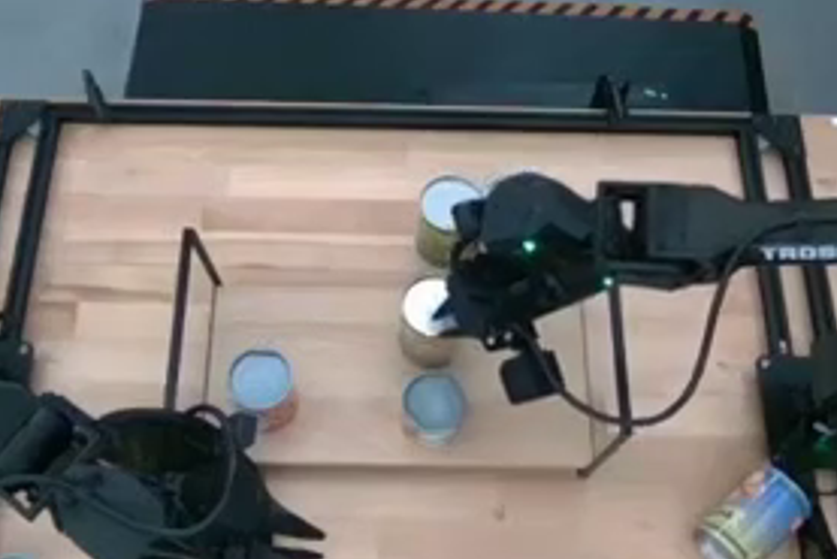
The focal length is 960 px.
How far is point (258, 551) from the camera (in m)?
0.737
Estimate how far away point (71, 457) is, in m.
0.685
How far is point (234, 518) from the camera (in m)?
0.682
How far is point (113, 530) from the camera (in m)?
0.633
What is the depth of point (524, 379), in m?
0.814
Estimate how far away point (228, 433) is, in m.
0.771
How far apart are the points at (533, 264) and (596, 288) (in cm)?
5.6
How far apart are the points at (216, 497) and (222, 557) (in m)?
0.070
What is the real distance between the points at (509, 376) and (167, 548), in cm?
31.0
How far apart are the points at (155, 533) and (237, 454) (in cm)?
8.3
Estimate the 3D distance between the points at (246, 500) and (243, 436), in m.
0.081
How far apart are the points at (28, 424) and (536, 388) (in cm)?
40.4
